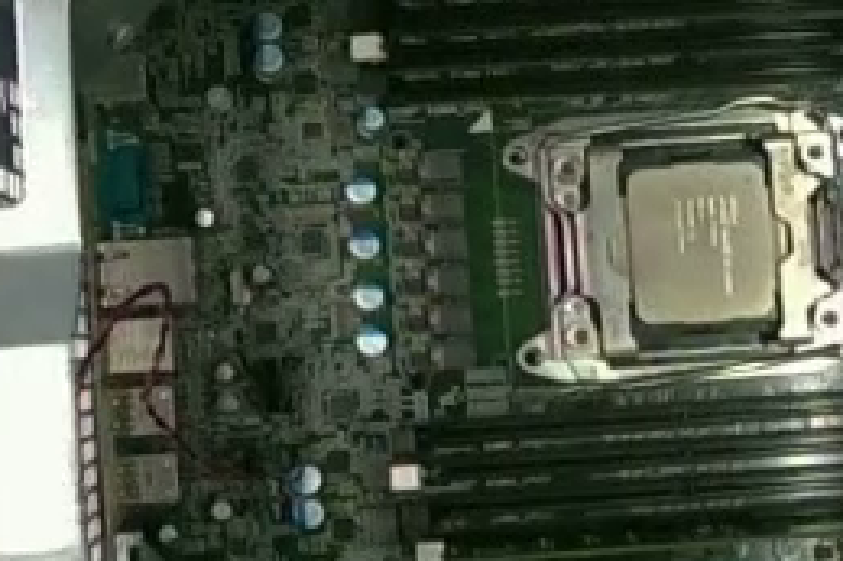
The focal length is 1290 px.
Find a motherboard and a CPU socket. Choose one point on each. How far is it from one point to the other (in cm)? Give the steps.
Motherboard: pixel (633, 345), depth ≈ 35.3 cm
CPU socket: pixel (692, 222), depth ≈ 35.2 cm
Gap across the image ≈ 3.7 cm
Depth gap = 35.3 - 35.2 = 0.1 cm
Distance = √(gap across the image² + depth gap²) = √(3.7² + 0.1²) = 3.7 cm
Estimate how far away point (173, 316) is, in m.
0.334
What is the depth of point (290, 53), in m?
0.359
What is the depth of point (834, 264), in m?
0.355
